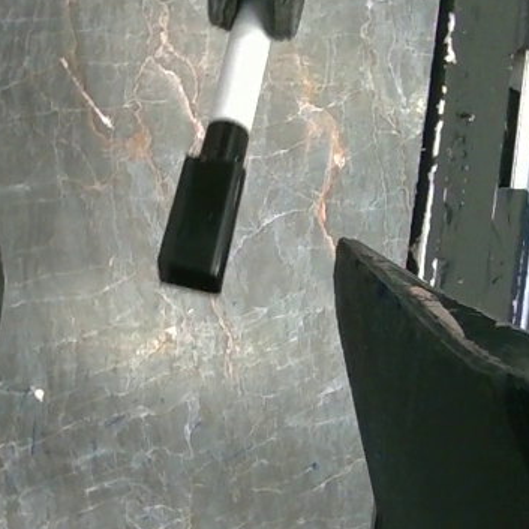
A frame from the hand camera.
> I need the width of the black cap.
0.5 inches, roughly.
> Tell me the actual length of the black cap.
1.3 inches or so.
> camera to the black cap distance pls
That's 4.5 inches.
